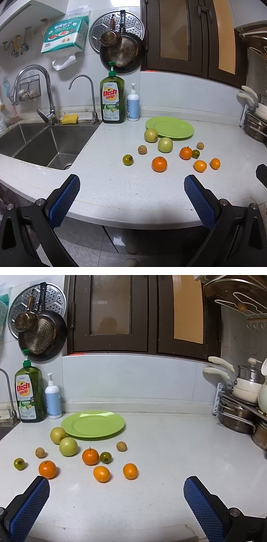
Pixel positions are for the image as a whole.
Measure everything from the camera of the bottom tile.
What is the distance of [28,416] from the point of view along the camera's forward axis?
0.547 metres

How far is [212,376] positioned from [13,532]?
837 mm

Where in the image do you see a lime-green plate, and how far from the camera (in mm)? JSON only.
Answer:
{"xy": [93, 426], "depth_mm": 552}

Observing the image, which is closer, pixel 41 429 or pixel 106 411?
pixel 41 429

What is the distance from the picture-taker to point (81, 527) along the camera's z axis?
0.654ft

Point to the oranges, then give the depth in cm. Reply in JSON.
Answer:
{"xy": [48, 469], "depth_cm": 29.0}

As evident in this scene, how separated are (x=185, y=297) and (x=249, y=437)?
2.322ft

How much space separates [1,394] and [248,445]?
1.120 m

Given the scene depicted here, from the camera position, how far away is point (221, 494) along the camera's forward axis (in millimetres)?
282

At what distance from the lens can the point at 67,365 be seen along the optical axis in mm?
632

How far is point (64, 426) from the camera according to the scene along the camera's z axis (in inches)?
20.01

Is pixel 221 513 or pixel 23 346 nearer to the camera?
pixel 221 513

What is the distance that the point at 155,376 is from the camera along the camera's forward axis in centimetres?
69.4

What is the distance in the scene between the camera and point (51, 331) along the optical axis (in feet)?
1.745

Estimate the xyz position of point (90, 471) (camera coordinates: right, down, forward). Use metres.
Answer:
(-0.097, 0.141, 0.340)

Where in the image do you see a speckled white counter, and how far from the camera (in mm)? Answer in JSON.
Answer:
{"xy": [167, 471], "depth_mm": 358}

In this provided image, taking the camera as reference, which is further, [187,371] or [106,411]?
[187,371]

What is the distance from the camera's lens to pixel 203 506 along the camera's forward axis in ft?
0.257

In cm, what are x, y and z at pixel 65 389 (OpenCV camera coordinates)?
(-29.5, -8.6, 66.5)

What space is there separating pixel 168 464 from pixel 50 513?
0.292 meters
